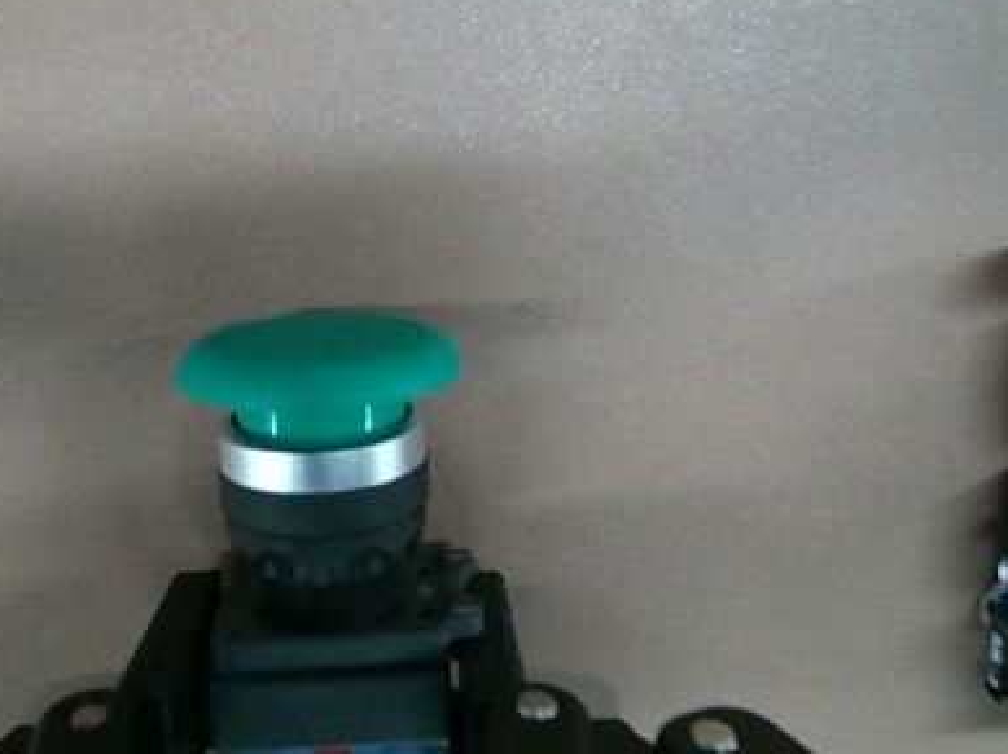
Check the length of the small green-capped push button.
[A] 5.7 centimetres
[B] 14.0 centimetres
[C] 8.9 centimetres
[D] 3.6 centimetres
D
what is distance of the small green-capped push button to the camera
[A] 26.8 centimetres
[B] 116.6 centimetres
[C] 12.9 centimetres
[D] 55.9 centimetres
C
